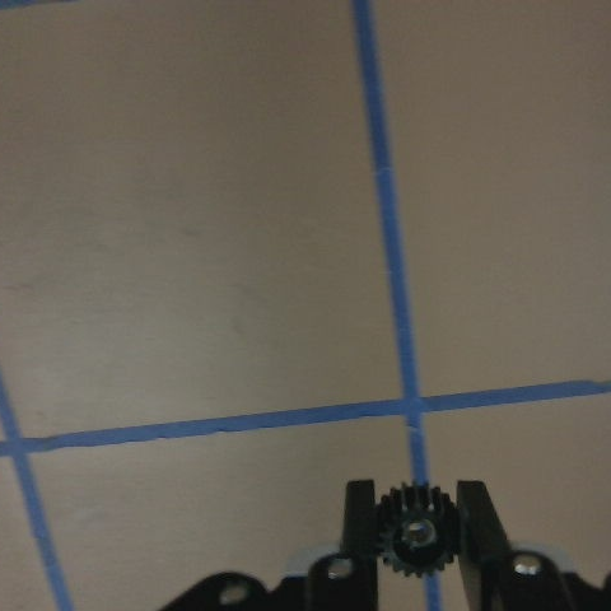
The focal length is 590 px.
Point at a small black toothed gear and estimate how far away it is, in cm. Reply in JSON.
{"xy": [418, 521], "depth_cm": 13.8}
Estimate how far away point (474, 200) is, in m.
0.320
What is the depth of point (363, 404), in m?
0.350
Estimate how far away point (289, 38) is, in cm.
29.7
